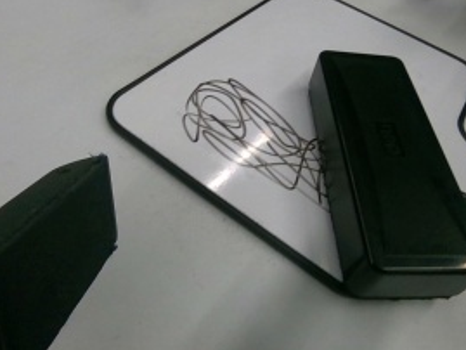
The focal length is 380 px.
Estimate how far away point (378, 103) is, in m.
0.184
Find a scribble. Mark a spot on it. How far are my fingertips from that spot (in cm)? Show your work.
Where the fingertips would meet: pixel (295, 169), depth ≈ 11.4 cm
Scribble: pixel (246, 132), depth ≈ 19.8 cm
Forward = object depth − fingertip depth = 19.8 − 11.4 = 8.4 cm
Right of the fingertips ≈ -1.8 cm
Down from the fingertips ≈ -1.4 cm
Straight-line distance = √(forward² + right² + down²) = √(8.4² + (-1.8)² + (-1.4)²) = 8.7 cm
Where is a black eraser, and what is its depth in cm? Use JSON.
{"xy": [392, 170], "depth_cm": 15.7}
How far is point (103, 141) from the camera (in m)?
0.185
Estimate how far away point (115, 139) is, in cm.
18.6
